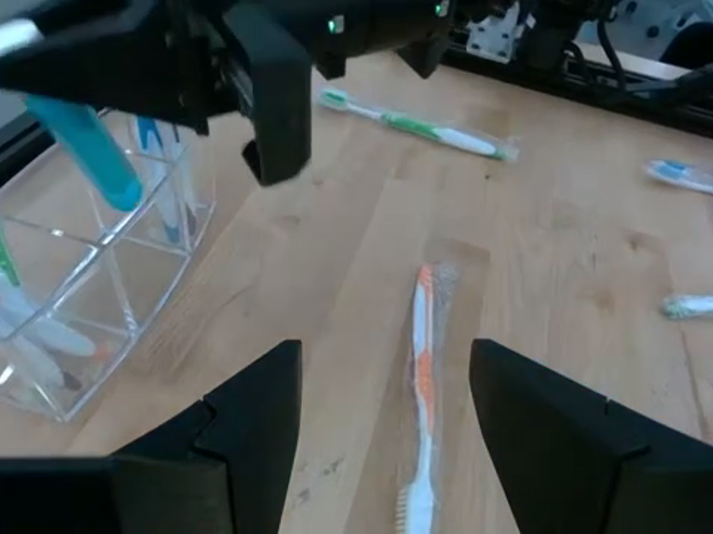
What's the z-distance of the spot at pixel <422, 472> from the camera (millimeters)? Roughly 238 mm from the viewpoint.
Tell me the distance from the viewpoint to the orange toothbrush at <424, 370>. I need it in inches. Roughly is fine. Estimated at 11 in.
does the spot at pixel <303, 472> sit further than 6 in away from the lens yes
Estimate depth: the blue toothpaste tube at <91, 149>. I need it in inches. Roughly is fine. Its depth is about 8 in.
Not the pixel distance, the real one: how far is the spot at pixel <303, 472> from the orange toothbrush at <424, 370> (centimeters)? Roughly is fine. ~9 cm
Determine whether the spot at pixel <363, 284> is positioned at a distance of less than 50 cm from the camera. yes
